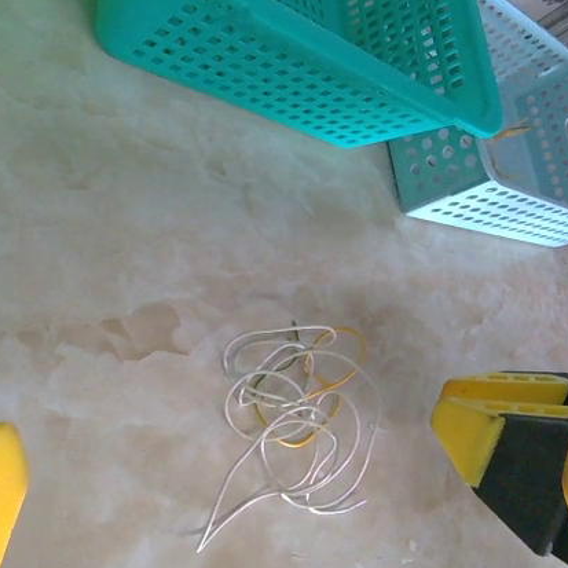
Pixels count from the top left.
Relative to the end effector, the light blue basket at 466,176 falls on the right.
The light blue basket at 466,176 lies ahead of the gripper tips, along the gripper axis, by 0.290 meters.
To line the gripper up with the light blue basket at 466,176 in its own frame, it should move 0.118 meters to the right and 0.042 meters down.
